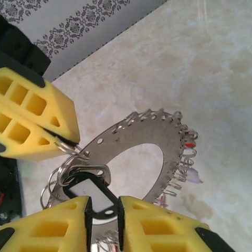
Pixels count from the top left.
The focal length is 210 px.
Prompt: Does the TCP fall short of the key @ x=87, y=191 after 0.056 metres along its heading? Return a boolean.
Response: False

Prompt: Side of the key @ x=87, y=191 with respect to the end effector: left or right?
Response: Left.

